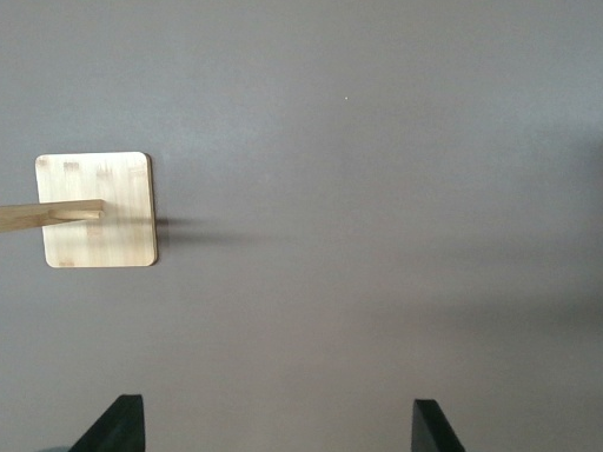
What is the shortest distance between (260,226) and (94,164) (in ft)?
0.808

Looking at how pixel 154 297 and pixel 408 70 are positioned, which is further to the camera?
pixel 154 297

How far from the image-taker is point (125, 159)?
638 mm

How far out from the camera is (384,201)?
632mm

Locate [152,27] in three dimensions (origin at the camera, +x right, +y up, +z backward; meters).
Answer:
(-0.200, 0.266, -0.628)

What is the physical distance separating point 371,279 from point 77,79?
1.617 feet

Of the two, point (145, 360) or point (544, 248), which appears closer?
point (544, 248)

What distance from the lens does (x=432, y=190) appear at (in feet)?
2.057

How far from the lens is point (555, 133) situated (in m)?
0.611

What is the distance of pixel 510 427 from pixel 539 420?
4.4cm

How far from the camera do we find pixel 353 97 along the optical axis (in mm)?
622

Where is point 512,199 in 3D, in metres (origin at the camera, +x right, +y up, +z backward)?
(0.290, 0.036, -0.622)

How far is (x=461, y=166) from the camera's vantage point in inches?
24.49

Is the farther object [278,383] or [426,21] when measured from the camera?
[278,383]

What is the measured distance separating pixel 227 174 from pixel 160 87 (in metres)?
0.148

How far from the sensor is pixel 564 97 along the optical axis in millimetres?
607

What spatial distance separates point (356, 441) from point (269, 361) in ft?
0.591

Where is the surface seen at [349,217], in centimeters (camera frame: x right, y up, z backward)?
(6.6, 1.2, -63.6)

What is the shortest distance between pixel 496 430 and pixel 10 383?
0.738m

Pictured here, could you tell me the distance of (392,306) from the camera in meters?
0.644

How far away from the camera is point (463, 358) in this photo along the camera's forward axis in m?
0.645
